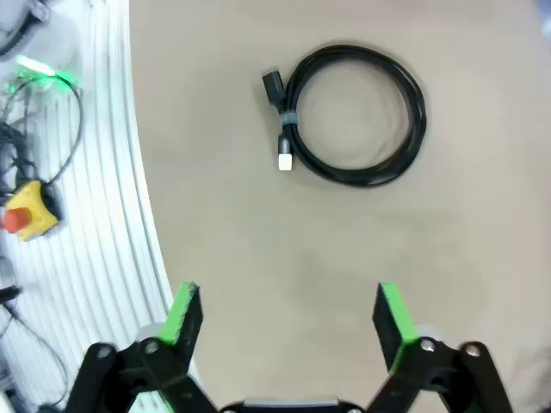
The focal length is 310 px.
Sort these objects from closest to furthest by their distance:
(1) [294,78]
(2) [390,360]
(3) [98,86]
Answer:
(2) [390,360], (1) [294,78], (3) [98,86]

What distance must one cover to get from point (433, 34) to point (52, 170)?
2.037ft

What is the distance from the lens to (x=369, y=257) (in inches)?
12.11

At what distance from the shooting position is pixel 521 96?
0.29 metres

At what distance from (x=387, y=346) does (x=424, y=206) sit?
0.23 m

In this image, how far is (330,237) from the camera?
0.31 metres

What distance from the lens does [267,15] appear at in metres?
0.29

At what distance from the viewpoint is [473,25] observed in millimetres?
289

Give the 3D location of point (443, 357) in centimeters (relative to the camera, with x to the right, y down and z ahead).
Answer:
(5.7, 4.9, 8.9)

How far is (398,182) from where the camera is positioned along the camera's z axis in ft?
0.99

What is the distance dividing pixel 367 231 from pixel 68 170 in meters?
0.48

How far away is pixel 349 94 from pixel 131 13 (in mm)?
279

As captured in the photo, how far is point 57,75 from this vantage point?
40.8cm

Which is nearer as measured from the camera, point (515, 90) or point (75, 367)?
point (515, 90)

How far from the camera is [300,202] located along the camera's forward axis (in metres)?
0.30

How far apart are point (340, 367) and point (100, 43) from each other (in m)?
0.63

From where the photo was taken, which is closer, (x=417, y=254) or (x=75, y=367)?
(x=417, y=254)

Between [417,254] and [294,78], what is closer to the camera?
[294,78]

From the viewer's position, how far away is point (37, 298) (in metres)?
0.46

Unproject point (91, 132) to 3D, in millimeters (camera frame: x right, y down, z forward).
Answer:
(-314, -143, 446)

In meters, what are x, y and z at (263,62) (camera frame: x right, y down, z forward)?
(-0.015, -0.159, 0.295)

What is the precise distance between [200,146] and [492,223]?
1.114ft

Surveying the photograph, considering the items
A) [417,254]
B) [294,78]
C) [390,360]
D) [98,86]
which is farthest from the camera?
[98,86]
